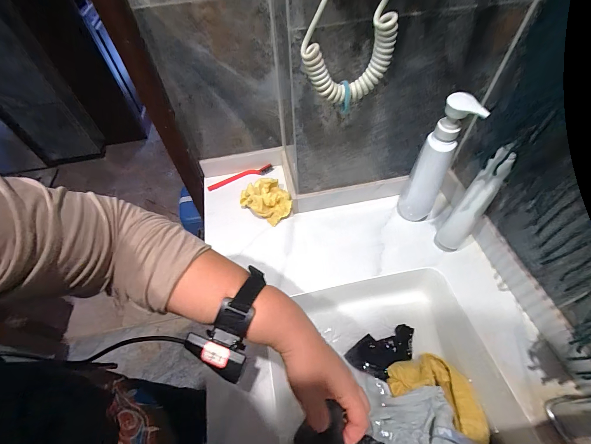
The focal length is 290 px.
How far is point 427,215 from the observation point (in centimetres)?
59.7

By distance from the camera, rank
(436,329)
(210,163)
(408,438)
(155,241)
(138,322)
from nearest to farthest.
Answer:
(155,241) < (408,438) < (436,329) < (210,163) < (138,322)

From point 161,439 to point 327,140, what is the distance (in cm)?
48.4

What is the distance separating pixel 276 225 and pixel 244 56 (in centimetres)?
32.7

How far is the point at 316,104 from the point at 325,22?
11.0 centimetres

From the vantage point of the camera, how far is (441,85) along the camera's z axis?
47.2cm

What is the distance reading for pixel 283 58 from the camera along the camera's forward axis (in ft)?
1.783

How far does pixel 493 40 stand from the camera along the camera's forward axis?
42.1 cm

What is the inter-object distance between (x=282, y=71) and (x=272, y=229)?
0.318 metres

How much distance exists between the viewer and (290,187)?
2.464 feet

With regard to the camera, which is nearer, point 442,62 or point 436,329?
point 442,62

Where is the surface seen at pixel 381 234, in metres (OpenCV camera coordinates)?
(0.179, 0.027, 0.591)

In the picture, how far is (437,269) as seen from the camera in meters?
0.538

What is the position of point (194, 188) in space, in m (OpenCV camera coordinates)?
(-0.254, -0.084, 0.719)

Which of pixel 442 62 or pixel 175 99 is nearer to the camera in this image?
pixel 442 62

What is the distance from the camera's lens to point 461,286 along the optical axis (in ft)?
1.712

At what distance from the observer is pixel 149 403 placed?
351mm

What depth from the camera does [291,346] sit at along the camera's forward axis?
0.972 ft

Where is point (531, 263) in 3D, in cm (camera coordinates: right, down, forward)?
(38.8, 6.9, 46.9)

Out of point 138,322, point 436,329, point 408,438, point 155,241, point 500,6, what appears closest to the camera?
point 155,241

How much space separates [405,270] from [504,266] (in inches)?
6.67

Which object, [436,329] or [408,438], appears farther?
[436,329]

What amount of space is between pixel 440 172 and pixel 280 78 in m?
0.356
